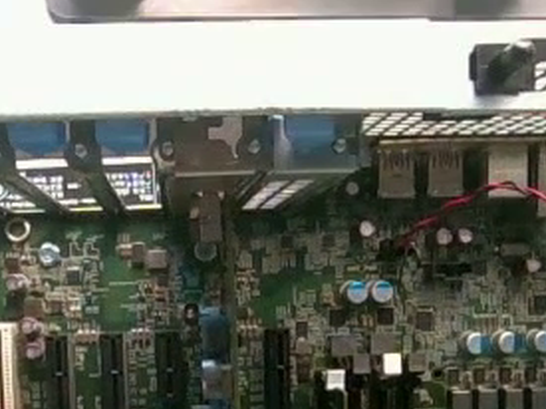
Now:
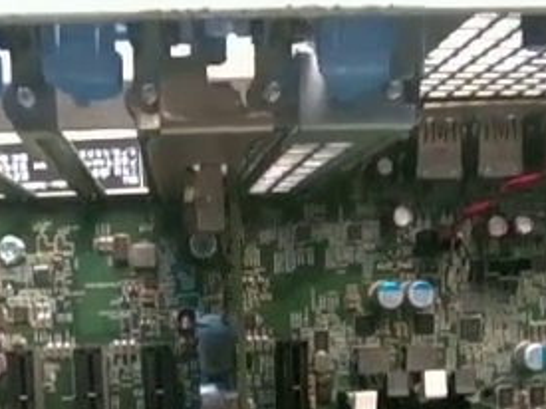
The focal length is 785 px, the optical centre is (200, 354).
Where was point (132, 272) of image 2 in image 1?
[146, 273]
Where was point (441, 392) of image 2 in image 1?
[397, 370]
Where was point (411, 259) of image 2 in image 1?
[376, 262]
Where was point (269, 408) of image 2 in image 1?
[258, 384]
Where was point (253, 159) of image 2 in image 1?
[242, 188]
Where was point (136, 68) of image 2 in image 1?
[158, 130]
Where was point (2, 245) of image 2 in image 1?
[42, 250]
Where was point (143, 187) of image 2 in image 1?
[157, 204]
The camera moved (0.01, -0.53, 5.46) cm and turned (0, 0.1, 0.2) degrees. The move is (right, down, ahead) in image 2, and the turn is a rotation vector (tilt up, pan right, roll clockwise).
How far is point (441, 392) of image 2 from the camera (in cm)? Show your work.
Same point in image 1: (397, 370)
Lens distortion: small
With the camera's turn undone = (397, 370) rotated by (0, -0.1, -0.2) degrees = (396, 369)
Shift in x = 396 - 441 = -45 px
Pixels from centre = 396 - 200 = 196 px
Depth = (focal length · move right - pixels from centre · move ahead) / shift = (785 · 0.01 - 196 · 5.46) / (-45) = (7.85 - 1070.16) / (-45) = -1062.31 / (-45) = 23.6 cm
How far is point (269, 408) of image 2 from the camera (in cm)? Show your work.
Same point in image 1: (258, 384)
Lens distortion: small
With the camera's turn undone = (258, 384) rotated by (0, -0.1, -0.2) degrees = (257, 384)
Shift in y = 384 - 408 = -24 px
Pixels from centre = 384 - 354 = 30 px
Depth = (focal length · move down - pixels from centre · move ahead) / shift = (785 · (-0.53) - 30 · 5.46) / (-24) = (-416.05 - 163.8) / (-24) = -579.85 / (-24) = 24.2 cm
